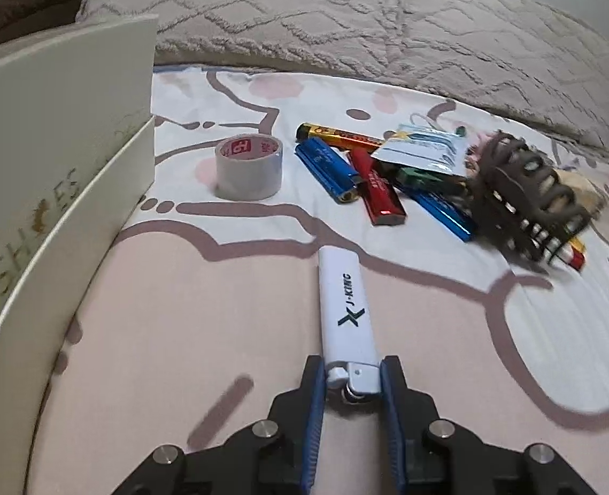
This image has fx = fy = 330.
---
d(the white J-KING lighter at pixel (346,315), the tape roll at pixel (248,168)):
10.8 cm
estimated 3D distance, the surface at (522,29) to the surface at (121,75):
77.5 cm
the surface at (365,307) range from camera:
13.4 cm
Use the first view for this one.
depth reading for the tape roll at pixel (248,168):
19.0 cm
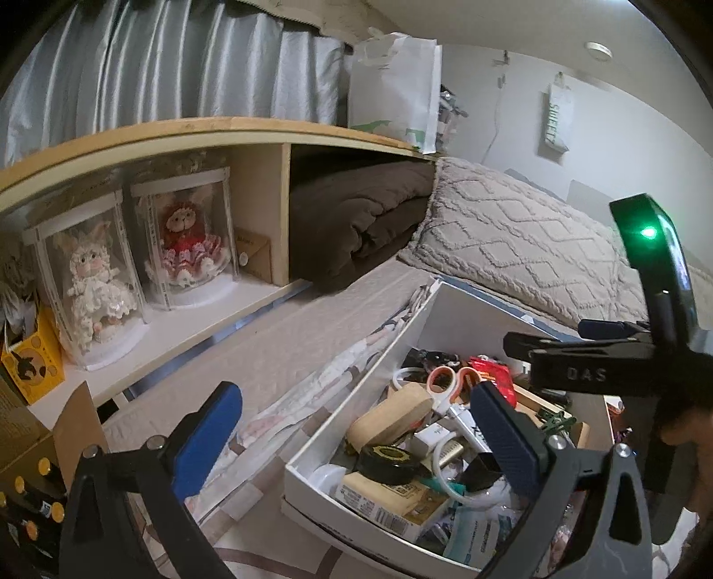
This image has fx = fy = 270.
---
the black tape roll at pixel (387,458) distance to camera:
18.0 cm
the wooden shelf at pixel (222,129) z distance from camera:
24.8 cm
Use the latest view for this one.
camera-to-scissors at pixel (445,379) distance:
28.3 cm
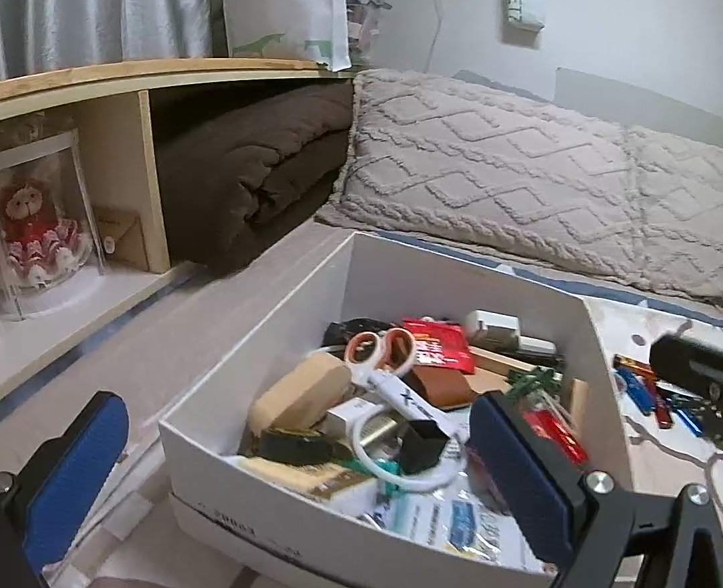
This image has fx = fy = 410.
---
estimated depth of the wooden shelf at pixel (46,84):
26.0 cm
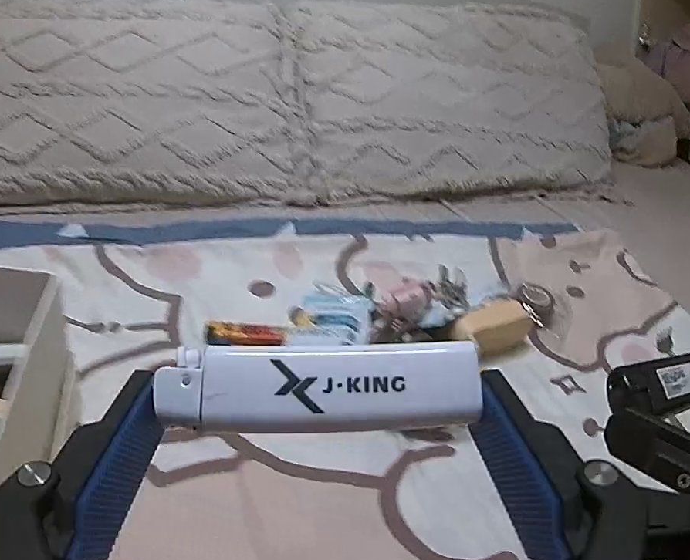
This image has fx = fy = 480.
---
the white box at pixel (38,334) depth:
21.6 cm
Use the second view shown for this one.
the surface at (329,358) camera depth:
37.3 cm
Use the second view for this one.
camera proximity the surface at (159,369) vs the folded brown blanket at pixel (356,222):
the surface at (159,369)
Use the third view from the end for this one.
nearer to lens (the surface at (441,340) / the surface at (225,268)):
the surface at (441,340)
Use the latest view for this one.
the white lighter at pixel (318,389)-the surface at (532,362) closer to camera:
the white lighter at pixel (318,389)
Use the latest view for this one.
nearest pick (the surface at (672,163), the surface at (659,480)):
the surface at (659,480)
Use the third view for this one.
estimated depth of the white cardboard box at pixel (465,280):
41.1 cm
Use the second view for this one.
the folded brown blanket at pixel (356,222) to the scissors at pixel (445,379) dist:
29.3 cm
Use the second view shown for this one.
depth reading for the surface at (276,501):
18.3 cm
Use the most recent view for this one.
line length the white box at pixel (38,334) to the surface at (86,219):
41.1 cm
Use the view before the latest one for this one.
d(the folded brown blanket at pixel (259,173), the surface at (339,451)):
39.9 cm
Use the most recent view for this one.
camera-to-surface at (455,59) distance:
77.5 cm
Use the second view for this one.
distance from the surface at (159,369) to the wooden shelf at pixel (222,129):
32.3 cm
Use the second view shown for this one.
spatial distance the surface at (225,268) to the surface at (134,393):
26.9 cm
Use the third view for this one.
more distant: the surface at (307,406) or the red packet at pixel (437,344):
the red packet at pixel (437,344)
